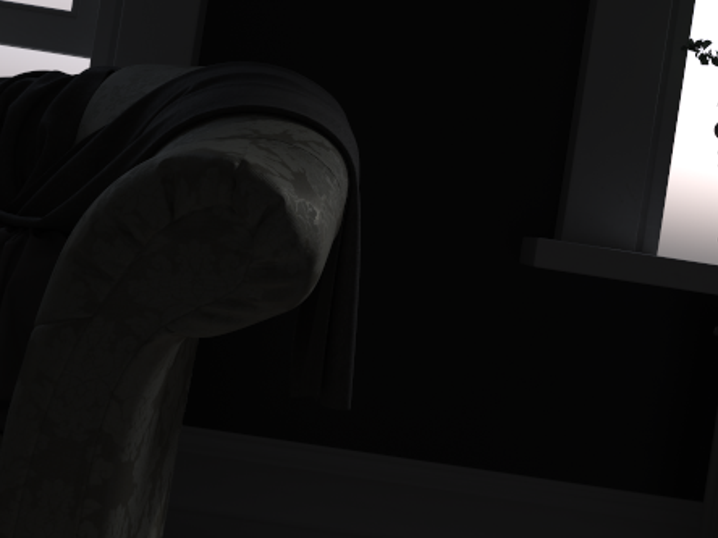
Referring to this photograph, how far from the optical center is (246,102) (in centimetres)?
225

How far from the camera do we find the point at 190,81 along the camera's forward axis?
2503 mm

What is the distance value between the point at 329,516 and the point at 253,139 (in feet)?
5.53

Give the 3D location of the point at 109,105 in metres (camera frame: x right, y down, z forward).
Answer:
(-0.46, -0.30, 2.67)

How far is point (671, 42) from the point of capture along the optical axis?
343 centimetres

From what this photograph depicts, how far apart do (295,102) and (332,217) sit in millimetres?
348

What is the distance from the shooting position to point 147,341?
1.86 m

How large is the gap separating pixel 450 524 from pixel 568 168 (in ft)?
3.01

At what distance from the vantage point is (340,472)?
3.54m

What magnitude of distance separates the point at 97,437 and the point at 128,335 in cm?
14

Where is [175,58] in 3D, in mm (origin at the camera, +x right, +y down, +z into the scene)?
(-433, -497, 3390)

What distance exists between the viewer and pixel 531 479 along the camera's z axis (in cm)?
355

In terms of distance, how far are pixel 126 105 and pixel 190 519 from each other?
128 centimetres

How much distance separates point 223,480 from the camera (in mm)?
3538

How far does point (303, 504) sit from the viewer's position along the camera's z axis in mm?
3539

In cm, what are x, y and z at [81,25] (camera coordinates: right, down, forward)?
(-67, -59, 347)

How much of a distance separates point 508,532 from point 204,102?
1.66 metres

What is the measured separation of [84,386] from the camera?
187cm
